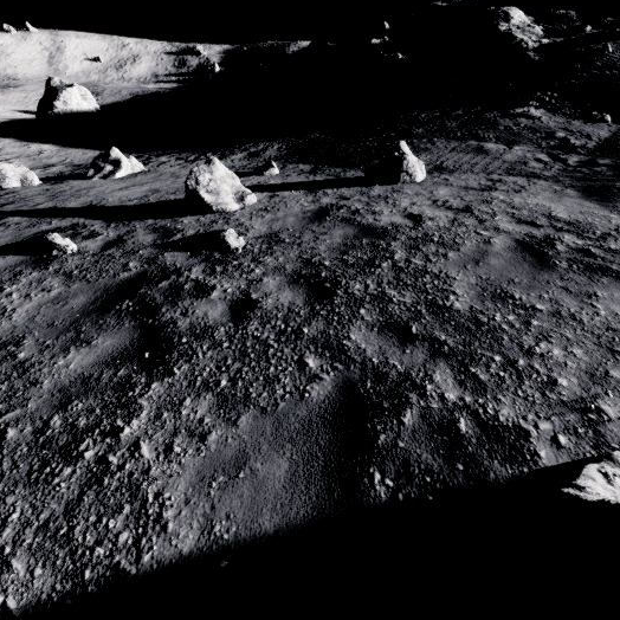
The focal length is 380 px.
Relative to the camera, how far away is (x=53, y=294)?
5.60 metres

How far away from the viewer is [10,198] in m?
11.7

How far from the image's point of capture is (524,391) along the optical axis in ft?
10.4

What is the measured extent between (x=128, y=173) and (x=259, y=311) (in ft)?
46.4

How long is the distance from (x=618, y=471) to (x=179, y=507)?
9.23 feet

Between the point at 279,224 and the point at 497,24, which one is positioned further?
the point at 497,24

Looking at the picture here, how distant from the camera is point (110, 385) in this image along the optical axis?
12.4ft

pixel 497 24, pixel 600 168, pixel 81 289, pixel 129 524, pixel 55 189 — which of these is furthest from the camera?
pixel 497 24

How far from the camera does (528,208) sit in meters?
7.29

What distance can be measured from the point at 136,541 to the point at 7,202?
1220cm

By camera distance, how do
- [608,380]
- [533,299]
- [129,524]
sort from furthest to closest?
[533,299] > [608,380] > [129,524]

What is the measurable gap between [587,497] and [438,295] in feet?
10.3

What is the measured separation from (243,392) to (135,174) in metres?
15.0

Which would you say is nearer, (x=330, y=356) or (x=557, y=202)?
(x=330, y=356)

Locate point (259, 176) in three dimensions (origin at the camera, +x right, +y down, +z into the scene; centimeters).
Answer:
(-171, -456, 1300)

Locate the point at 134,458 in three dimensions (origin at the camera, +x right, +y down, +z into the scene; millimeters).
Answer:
(-1383, 1170, 3015)

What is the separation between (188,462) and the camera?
2954 mm

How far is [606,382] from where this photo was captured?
10.3ft

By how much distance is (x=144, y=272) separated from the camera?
6.01m

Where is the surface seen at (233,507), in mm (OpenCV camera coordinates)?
(-520, 1348, 2605)

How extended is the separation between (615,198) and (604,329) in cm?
555

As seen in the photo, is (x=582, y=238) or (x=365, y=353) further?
(x=582, y=238)

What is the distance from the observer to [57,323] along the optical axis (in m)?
4.88
